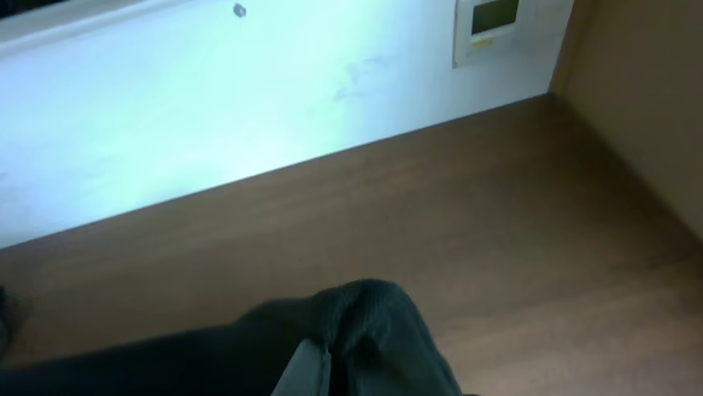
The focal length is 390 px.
Is it pixel 550,188 or pixel 651,324 that's closer to the camera? Format: JSON

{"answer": "pixel 651,324"}

How far apart, point to point, are the wall panel located at 491,19 and pixel 17,124 (millimeters)? Format: JSON

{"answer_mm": 814}

The wall panel located at 491,19 closer than 280 millimeters to the lens? Format: JSON

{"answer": false}

Could you estimate how far pixel 620,89 is from the camera (millimeters)? Format: JSON

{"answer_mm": 689}

Please report the distance between the lens and pixel 17,124. [millimeters] Format: JSON

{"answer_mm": 615}

What depth does the camera see pixel 311,222 at (millimeters)? Format: JSON

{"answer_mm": 729}

